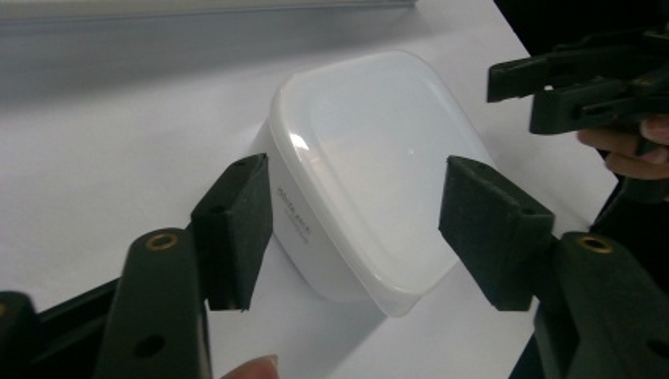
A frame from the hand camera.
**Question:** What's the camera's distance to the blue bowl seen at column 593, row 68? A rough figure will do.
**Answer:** Can't see any blue bowl

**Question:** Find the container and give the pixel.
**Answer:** column 371, row 142

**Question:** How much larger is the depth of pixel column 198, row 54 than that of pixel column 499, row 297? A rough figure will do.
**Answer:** Roughly 12 centimeters

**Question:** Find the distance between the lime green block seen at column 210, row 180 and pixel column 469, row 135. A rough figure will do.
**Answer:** No lime green block in this image

